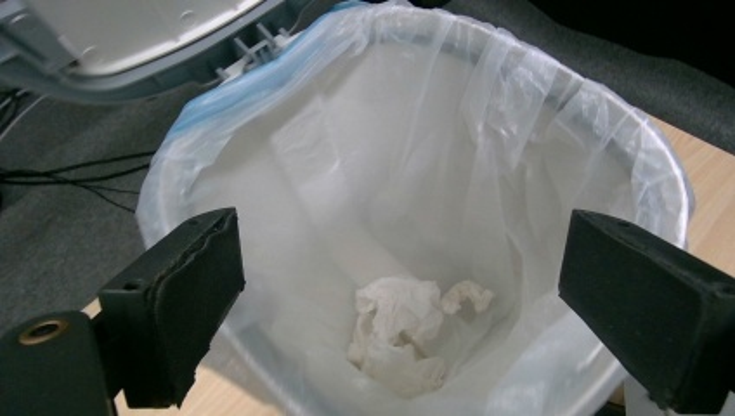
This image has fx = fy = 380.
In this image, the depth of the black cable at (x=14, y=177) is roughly 1351 mm.
